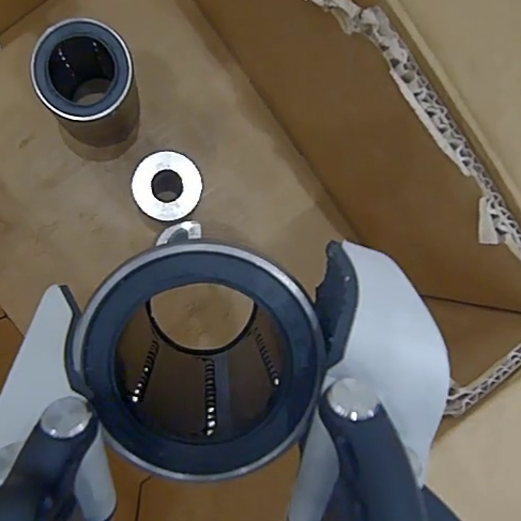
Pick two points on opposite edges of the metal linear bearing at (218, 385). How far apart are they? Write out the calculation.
Actual span: about 4.9 cm
Edges: (136, 257), (269, 464)
Apparent span = sqrt((269 - 136)^2 + (464 - 257)^2) = 246 px
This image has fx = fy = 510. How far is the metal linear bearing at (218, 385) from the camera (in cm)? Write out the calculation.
Depth = focal length * actual span / apparent span = 510 * 4.9 / 246 = 10.2 cm
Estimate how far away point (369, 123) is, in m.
0.230
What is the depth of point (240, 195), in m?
0.332
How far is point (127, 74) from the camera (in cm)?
25.5
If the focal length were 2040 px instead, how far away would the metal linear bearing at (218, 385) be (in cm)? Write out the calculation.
Depth = focal length * actual span / apparent span = 2040 * 4.9 / 246 = 40.6 cm
